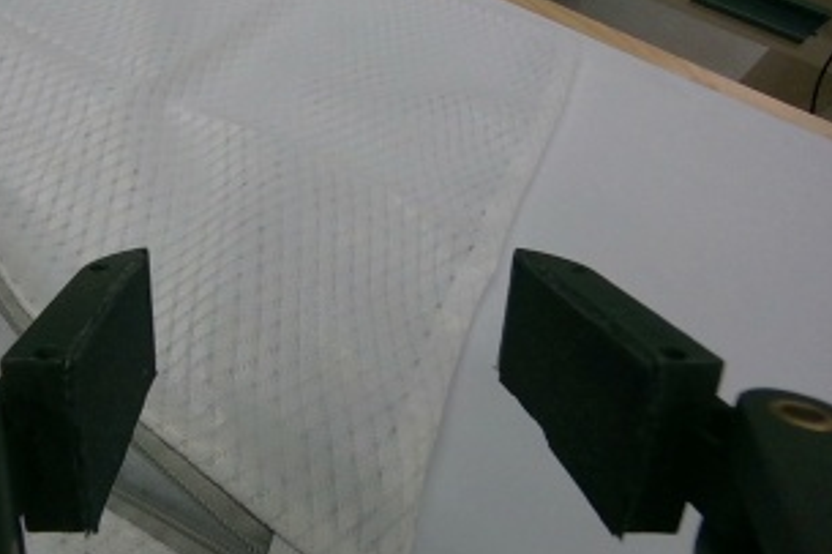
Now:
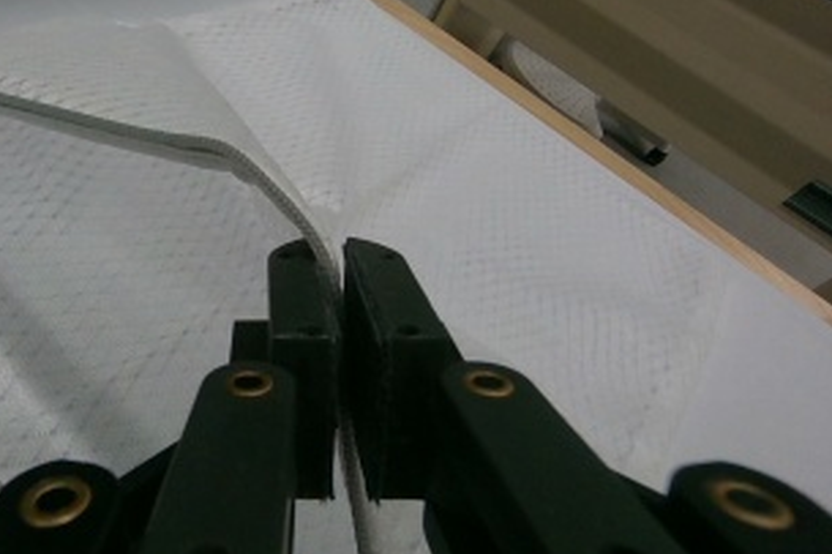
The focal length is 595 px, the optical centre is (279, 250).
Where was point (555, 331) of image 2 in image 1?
[406, 131]
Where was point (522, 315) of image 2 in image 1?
[373, 123]
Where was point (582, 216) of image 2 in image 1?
[433, 29]
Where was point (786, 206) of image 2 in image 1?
[696, 2]
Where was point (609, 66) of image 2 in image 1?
out of view
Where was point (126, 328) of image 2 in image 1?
out of view
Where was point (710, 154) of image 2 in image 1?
out of view
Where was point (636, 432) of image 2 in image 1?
[487, 198]
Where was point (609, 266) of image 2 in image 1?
[461, 66]
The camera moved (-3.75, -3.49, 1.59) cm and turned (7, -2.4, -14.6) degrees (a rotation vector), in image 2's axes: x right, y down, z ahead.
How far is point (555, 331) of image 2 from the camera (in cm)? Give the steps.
Same point in image 1: (406, 131)
Lens distortion: small
With the camera's turn undone = (406, 131) rotated by (-7, 2.4, 14.6) degrees = (447, 242)
Disparity in x = 447 - 555 = -108 px
Pixels from centre = 447 - 279 = 168 px
Depth = (focal length · move right - pixels from centre · move ahead) / disparity = (595 · (-3.75) - 168 · 1.59) / (-108) = (-2231.25 - 267.12) / (-108) = -2498.37 / (-108) = 23.1 cm
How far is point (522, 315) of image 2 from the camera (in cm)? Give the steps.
Same point in image 1: (373, 123)
Lens distortion: small
With the camera's turn undone = (373, 123) rotated by (-7, 2.4, 14.6) degrees = (417, 226)
Disparity in x = 417 - 522 = -105 px
Pixels from centre = 417 - 279 = 138 px
Depth = (focal length · move right - pixels from centre · move ahead) / disparity = (595 · (-3.75) - 138 · 1.59) / (-105) = (-2231.25 - 219.42) / (-105) = -2450.67 / (-105) = 23.3 cm
